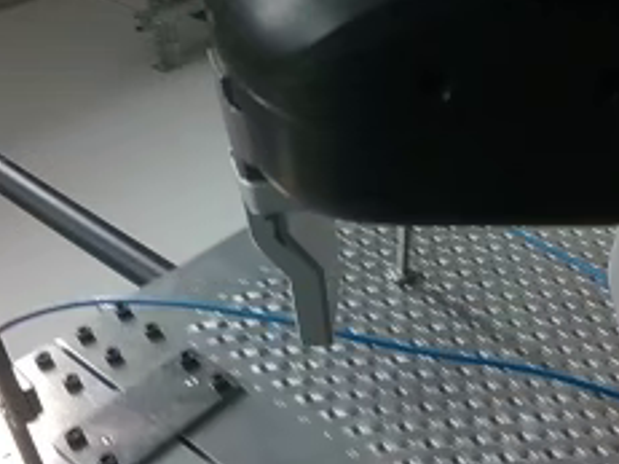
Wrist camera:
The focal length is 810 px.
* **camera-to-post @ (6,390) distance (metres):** 0.34
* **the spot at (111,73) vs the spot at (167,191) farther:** spot at (111,73)
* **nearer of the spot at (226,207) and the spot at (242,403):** spot at (242,403)
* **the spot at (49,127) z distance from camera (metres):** 2.18
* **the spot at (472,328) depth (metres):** 0.55
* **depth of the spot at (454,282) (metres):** 0.59
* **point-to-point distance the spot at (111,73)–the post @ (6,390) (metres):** 2.16
